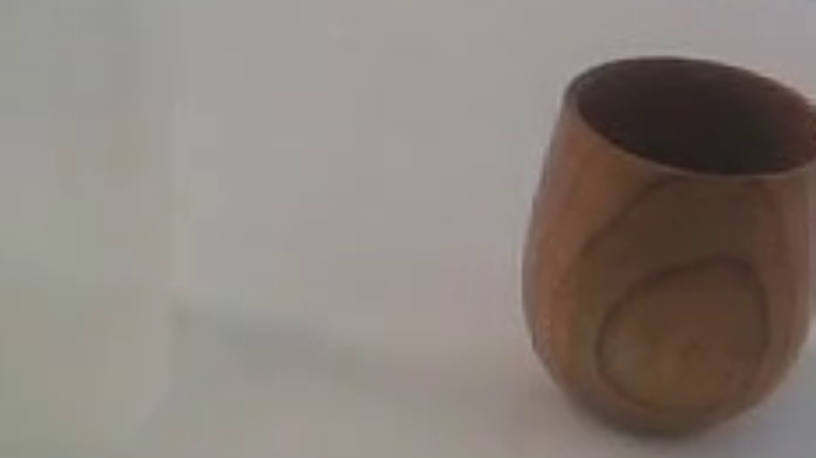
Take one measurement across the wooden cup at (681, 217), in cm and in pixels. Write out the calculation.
Actual span ≈ 9.4 cm
Edge pixels: (639, 432), (712, 65)
Span in the image = sqrt((712 - 639)^2 + (432 - 65)^2) = 374 px
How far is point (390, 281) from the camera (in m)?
0.489
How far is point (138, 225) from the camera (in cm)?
38.3
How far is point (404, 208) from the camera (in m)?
0.526
